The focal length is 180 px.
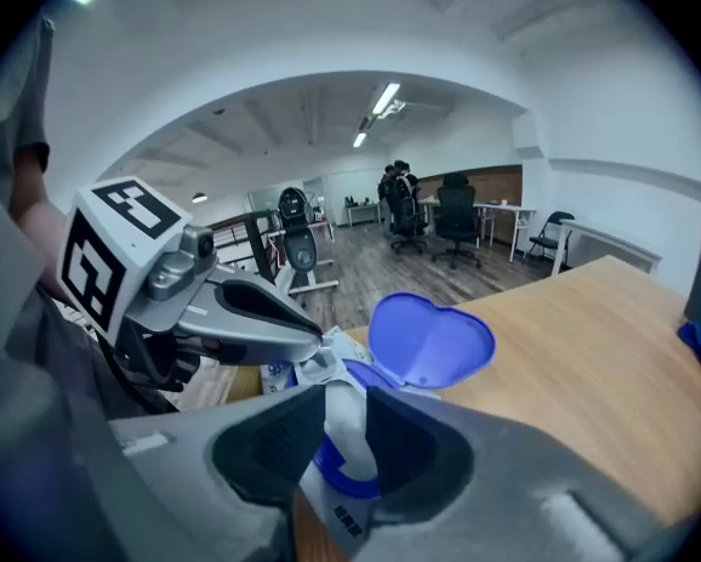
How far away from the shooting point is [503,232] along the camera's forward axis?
268.4cm

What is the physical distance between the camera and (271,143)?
199.81 inches

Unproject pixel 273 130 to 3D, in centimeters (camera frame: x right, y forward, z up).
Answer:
(-222.4, 434.3, 446.6)

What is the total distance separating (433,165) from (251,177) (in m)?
5.583

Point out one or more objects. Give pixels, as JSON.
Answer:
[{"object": "white wet wipe", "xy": [338, 433]}]

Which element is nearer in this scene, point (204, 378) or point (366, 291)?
point (204, 378)

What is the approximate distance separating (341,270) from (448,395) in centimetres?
252.1

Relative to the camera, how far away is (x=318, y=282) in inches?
93.22

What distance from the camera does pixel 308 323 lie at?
0.146 metres

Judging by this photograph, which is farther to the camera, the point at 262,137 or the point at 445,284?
the point at 262,137

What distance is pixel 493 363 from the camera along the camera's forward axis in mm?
150

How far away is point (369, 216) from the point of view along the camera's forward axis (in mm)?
6146

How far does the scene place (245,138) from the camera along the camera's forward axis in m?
4.352

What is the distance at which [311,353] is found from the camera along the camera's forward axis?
13.8 centimetres

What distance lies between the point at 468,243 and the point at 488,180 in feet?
4.200

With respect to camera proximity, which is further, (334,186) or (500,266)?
(334,186)

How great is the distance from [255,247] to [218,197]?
5.704m

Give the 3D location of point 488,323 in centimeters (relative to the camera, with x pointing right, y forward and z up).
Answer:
(17.9, 20.2, -5.3)
